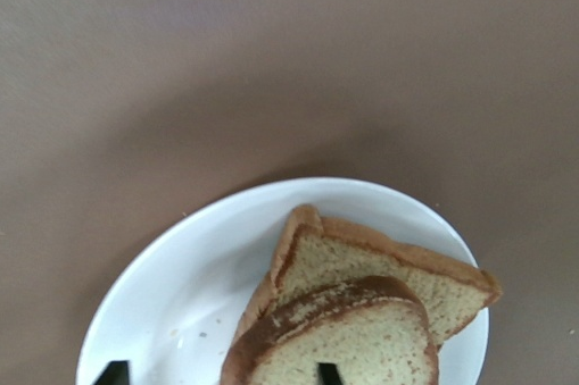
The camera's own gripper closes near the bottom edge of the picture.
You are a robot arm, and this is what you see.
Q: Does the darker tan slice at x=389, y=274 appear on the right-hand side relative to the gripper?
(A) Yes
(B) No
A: (A) Yes
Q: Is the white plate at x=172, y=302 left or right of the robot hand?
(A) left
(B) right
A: (A) left
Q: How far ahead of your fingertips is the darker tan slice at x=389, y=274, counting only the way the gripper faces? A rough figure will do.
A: 2 in
